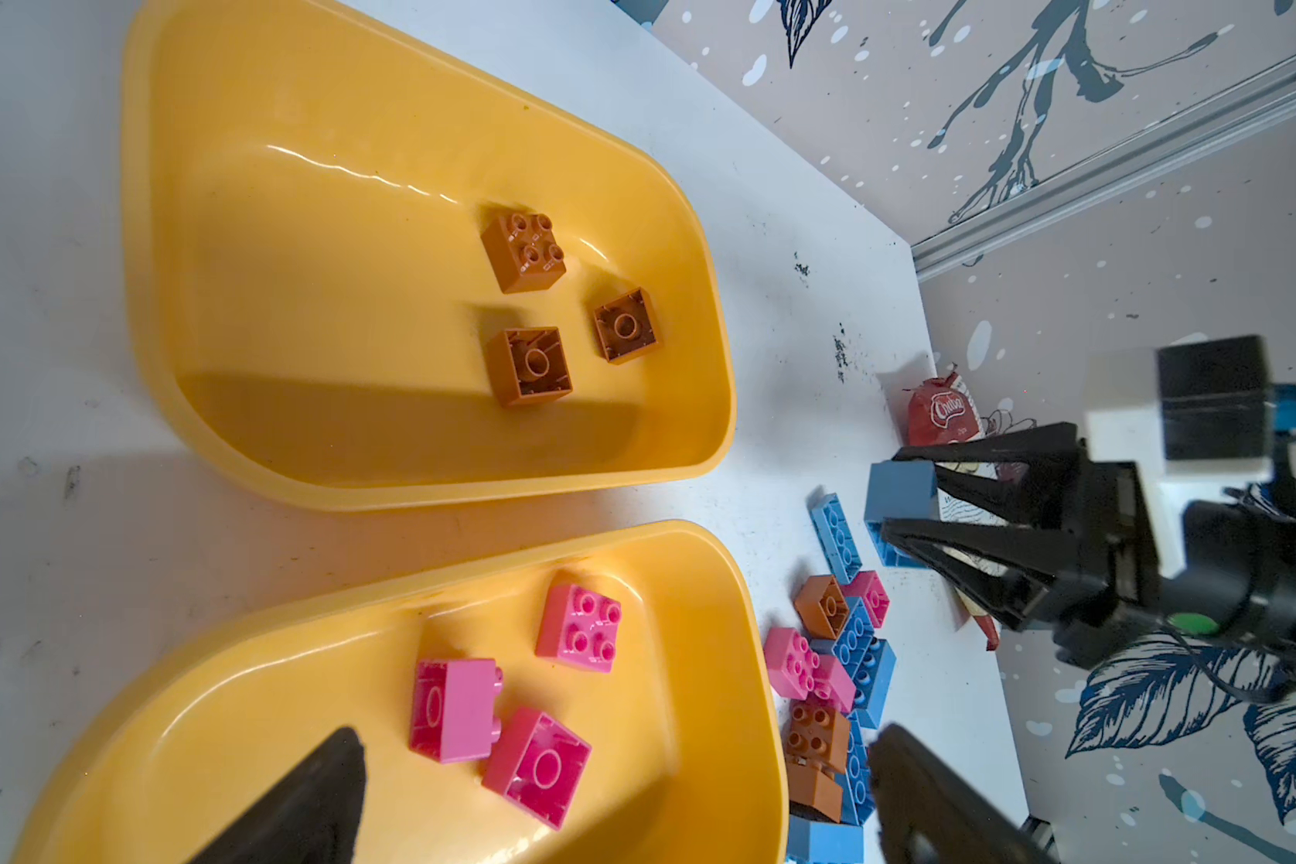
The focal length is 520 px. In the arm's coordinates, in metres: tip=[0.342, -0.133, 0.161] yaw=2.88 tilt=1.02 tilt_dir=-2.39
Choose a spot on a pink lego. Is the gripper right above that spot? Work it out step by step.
Pink lego: at (538, 759)
Spot straight below the gripper: (370, 698)
Offset right in the image: about 0.061 m
Offset up in the image: about -0.023 m
Image right, in the arm's axes = (cos(yaw), sin(yaw)) = (cos(2.88), sin(2.88)) = (-0.966, 0.259)
Image up, in the arm's axes = (-sin(yaw), cos(yaw)) = (-0.259, -0.966)
Move = offset right * image right + offset up * image up = 0.061 * (-0.966, 0.259) + (-0.023) * (-0.259, -0.966) = (-0.053, 0.038) m
Target = tip + move = (0.342, -0.133) + (-0.053, 0.038) = (0.289, -0.095) m
Distance to move = sqrt((-0.053)^2 + 0.038^2) = 0.065 m
Lined up (within 0.02 m)? 0.065 >= 0.02, so no
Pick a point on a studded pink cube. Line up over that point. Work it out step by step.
Studded pink cube: at (580, 620)
Spot straight below the gripper: (370, 698)
Offset right in the image: about 0.083 m
Offset up in the image: about 0.027 m
Image right, in the arm's axes = (cos(yaw), sin(yaw)) = (cos(2.88), sin(2.88)) = (-0.966, 0.259)
Image up, in the arm's axes = (-sin(yaw), cos(yaw)) = (-0.259, -0.966)
Move = offset right * image right + offset up * image up = 0.083 * (-0.966, 0.259) + 0.027 * (-0.259, -0.966) = (-0.087, -0.005) m
Target = tip + move = (0.342, -0.133) + (-0.087, -0.005) = (0.255, -0.138) m
Distance to move = sqrt((-0.087)^2 + (-0.005)^2) = 0.087 m
Lined up already (within 0.02 m)? 0.087 >= 0.02, so no
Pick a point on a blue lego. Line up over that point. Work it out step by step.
Blue lego: at (905, 481)
Spot straight below the gripper: (370, 698)
Offset right in the image: about 0.234 m
Offset up in the image: about 0.098 m
Image right, in the arm's axes = (cos(yaw), sin(yaw)) = (cos(2.88), sin(2.88)) = (-0.966, 0.259)
Image up, in the arm's axes = (-sin(yaw), cos(yaw)) = (-0.259, -0.966)
Move = offset right * image right + offset up * image up = 0.234 * (-0.966, 0.259) + 0.098 * (-0.259, -0.966) = (-0.251, -0.034) m
Target = tip + move = (0.342, -0.133) + (-0.251, -0.034) = (0.091, -0.167) m
Distance to move = sqrt((-0.251)^2 + (-0.034)^2) = 0.253 m
Lined up already (within 0.02 m)? 0.253 >= 0.02, so no
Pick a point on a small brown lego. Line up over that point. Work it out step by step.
Small brown lego: at (523, 249)
Spot straight below the gripper: (370, 698)
Offset right in the image: about 0.037 m
Offset up in the image: about 0.194 m
Image right, in the arm's axes = (cos(yaw), sin(yaw)) = (cos(2.88), sin(2.88)) = (-0.966, 0.259)
Image up, in the arm's axes = (-sin(yaw), cos(yaw)) = (-0.259, -0.966)
Move = offset right * image right + offset up * image up = 0.037 * (-0.966, 0.259) + 0.194 * (-0.259, -0.966) = (-0.086, -0.178) m
Target = tip + move = (0.342, -0.133) + (-0.086, -0.178) = (0.256, -0.311) m
Distance to move = sqrt((-0.086)^2 + (-0.178)^2) = 0.198 m
Lined up already (within 0.02 m)? 0.198 >= 0.02, so no
